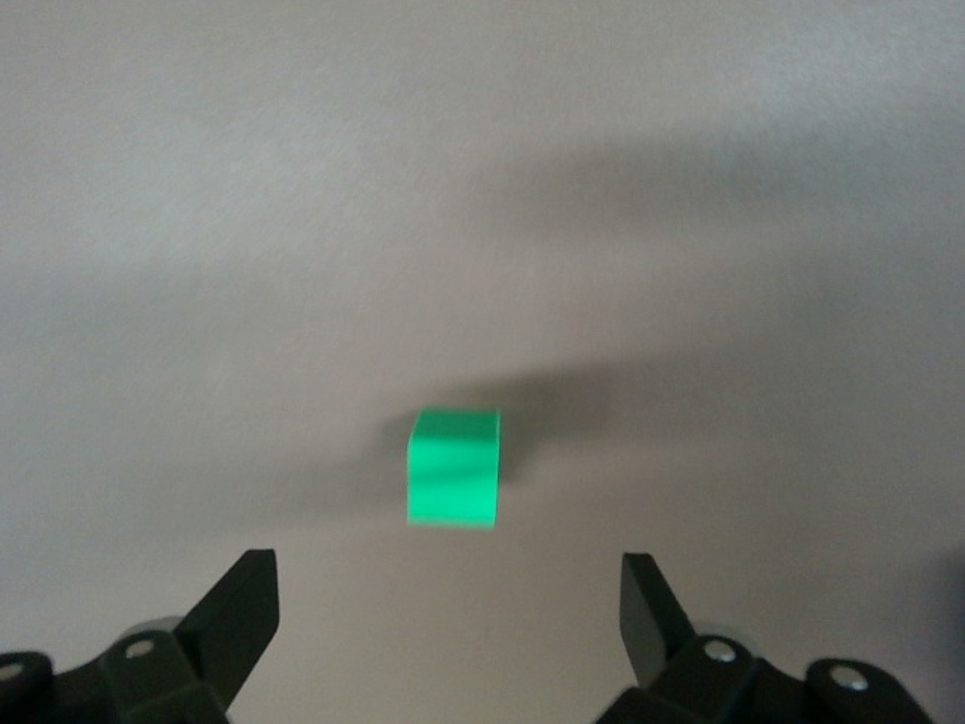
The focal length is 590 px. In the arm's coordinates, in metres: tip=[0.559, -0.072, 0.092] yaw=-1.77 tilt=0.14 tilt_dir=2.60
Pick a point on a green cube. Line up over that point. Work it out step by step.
Green cube: pixel (454, 468)
Where the gripper would land: (466, 505)
Offset right in the image ~ -0.004 m
Offset up in the image ~ 0.015 m
Image right, in the arm's axes = (cos(yaw), sin(yaw)) = (cos(-1.77), sin(-1.77)) = (-0.198, -0.980)
Image up, in the arm's axes = (-sin(yaw), cos(yaw)) = (0.980, -0.198)
Move = offset right * image right + offset up * image up = -0.004 * (-0.198, -0.980) + 0.015 * (0.980, -0.198) = (0.015, 0.001) m
Goal = tip + move = (0.559, -0.072) + (0.015, 0.001) = (0.574, -0.071) m
Distance to move = sqrt(0.015**2 + 0.001**2) = 0.015 m
Lined up to begin with (within 0.02 m)? 0.015 < 0.02, so yes
